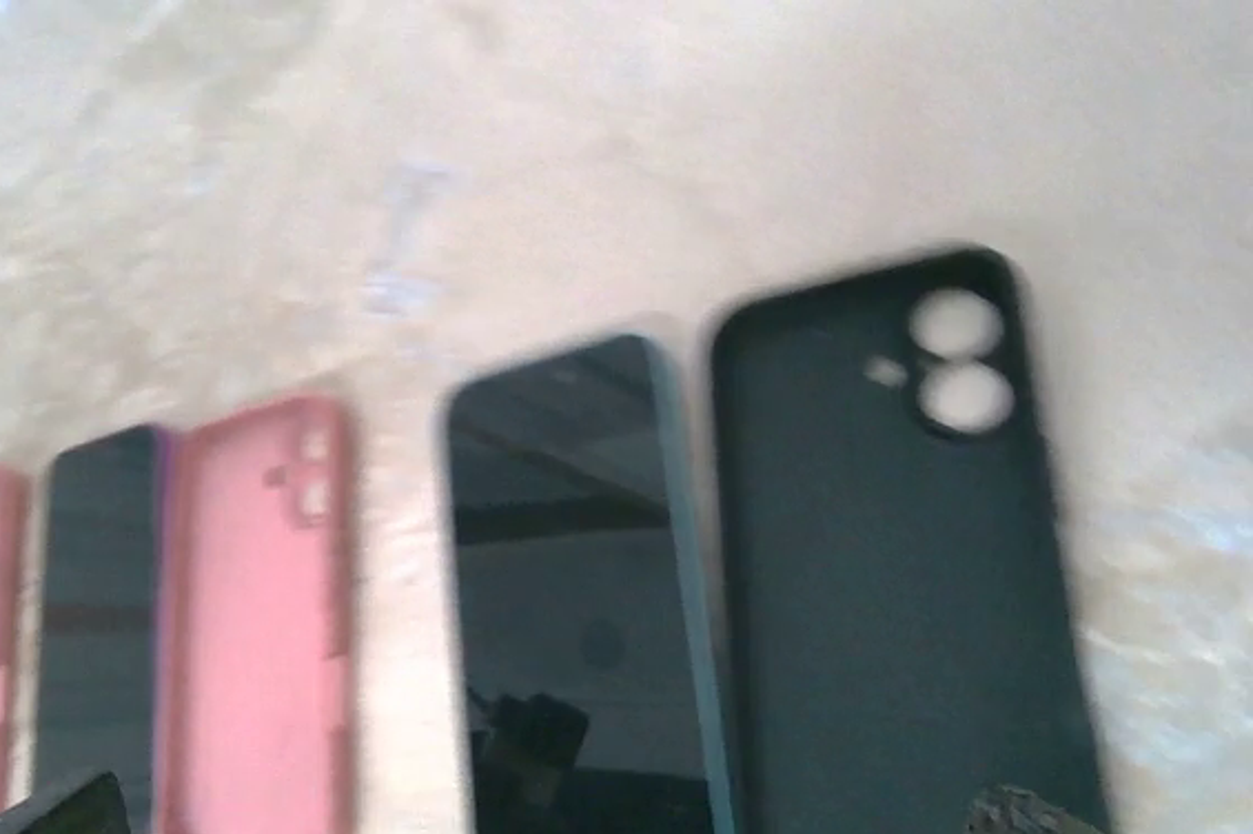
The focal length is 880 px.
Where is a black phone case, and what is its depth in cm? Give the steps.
Pixel: (905, 682)
Opposite edges: (730, 632), (1062, 577)
Apparent size = sqrt((1062 - 730)^2 + (632 - 577)^2) = 337 px
Actual size: about 7.2 cm
Distance from the camera = focal length * actual size / apparent size = 880 * 7.2 / 337 = 18.8 cm
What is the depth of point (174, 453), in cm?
31.7
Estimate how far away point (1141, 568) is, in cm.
17.8
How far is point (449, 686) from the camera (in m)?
0.252
